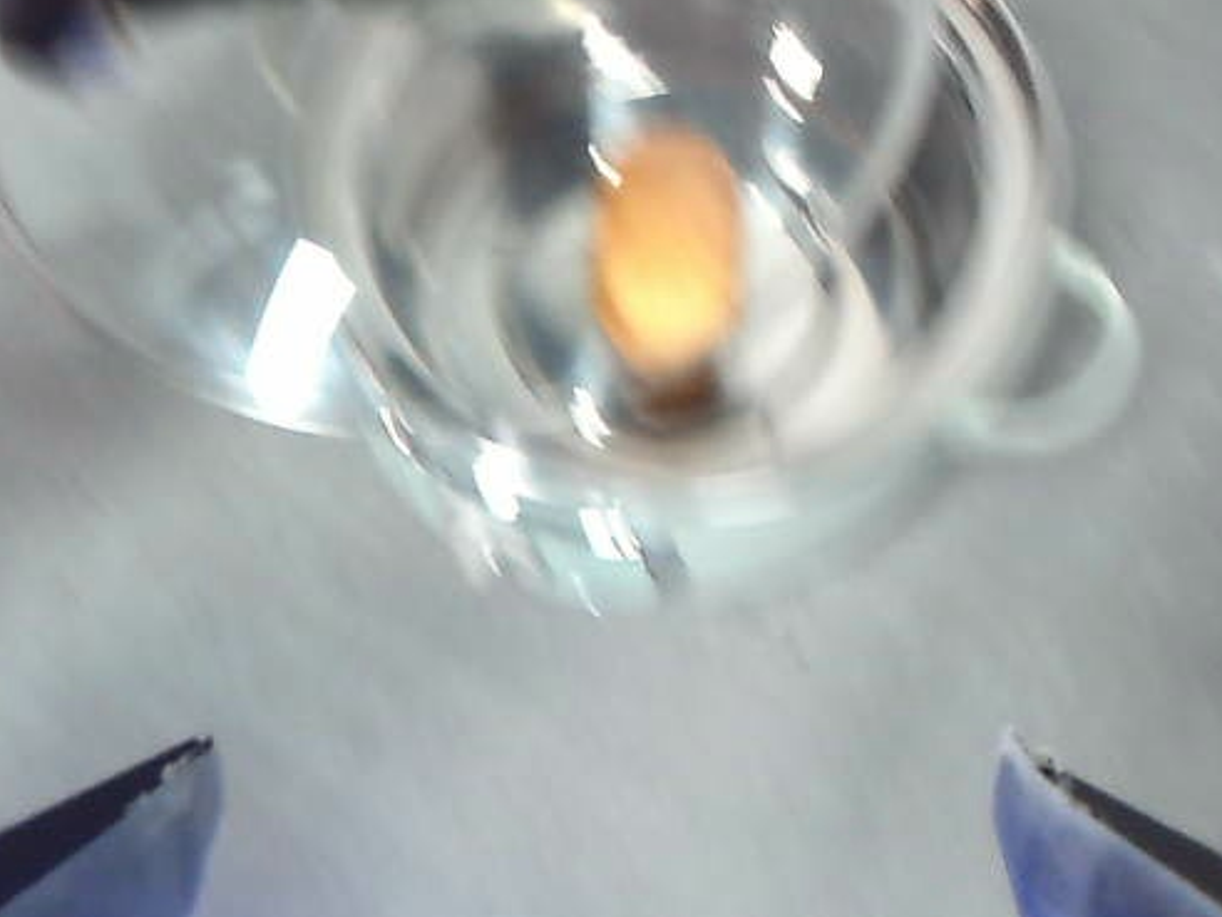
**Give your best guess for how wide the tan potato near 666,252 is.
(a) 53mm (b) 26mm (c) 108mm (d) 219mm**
a

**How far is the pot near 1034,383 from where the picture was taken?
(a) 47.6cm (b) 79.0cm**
a

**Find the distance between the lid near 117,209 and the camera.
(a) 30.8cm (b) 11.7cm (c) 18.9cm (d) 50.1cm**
d

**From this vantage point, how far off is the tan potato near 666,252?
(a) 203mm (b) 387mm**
b

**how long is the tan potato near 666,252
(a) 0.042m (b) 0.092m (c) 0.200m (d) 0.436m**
b

